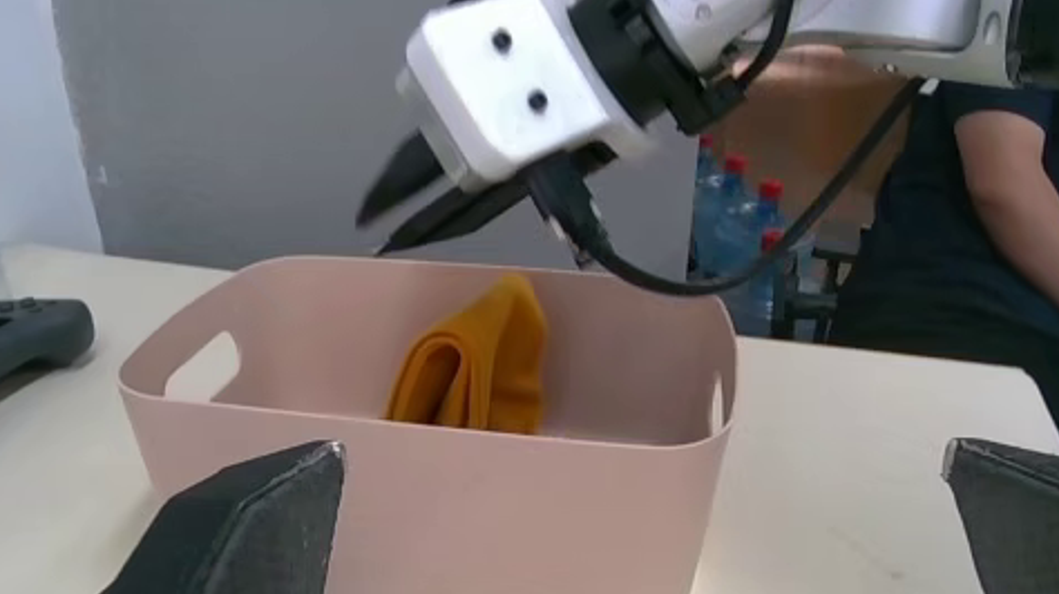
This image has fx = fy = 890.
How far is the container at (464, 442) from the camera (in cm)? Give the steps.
Real size ~ 20.7 cm
Edge pixels: (129, 411), (718, 467)
Size in the image = sqrt((718 - 129)**2 + (467 - 411)**2) = 592 px
Depth = focal length * real size / size in the image = 890 * 20.7 / 592 = 31.1 cm
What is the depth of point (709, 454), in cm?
29.3
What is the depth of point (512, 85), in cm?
25.3
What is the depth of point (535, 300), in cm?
41.8
